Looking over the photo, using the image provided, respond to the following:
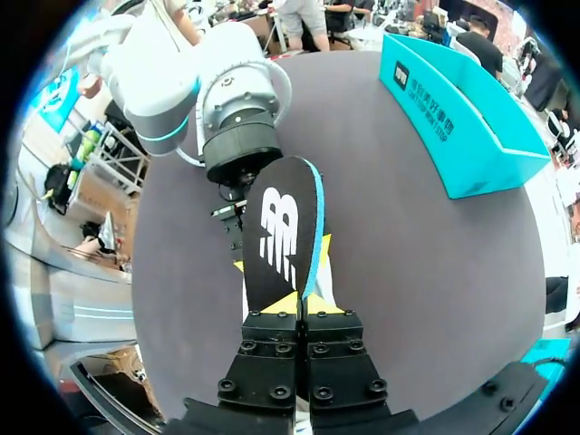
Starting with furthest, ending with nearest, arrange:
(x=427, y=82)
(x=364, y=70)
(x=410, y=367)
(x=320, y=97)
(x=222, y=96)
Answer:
(x=364, y=70), (x=320, y=97), (x=427, y=82), (x=410, y=367), (x=222, y=96)

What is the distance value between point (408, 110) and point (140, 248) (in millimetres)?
635

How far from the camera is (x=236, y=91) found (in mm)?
157

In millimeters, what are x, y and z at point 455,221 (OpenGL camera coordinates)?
(243, 2, -235)

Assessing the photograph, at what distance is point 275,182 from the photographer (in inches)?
5.03

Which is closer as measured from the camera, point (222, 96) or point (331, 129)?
point (222, 96)

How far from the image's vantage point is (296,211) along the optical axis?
4.42 inches

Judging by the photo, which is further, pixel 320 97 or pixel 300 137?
pixel 320 97

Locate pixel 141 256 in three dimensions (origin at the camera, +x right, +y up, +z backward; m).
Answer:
(-0.342, -0.072, -0.291)

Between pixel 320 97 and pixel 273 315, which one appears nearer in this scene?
pixel 273 315

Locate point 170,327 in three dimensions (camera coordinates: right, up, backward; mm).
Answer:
(-235, -185, -239)

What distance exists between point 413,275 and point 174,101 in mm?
390

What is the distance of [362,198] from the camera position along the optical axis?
0.268 m

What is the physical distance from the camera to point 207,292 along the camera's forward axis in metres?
0.253

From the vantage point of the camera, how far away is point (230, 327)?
9.15 inches

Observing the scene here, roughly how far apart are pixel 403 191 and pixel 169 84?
0.359 meters

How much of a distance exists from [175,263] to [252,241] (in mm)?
239

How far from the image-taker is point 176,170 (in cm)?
34.5

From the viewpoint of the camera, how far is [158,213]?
31.6 centimetres

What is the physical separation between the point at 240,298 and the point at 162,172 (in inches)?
13.89

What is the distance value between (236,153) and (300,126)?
24.8cm

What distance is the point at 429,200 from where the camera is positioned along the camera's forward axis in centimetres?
25.2

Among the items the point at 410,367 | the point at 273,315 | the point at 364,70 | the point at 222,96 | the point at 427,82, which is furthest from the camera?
the point at 364,70
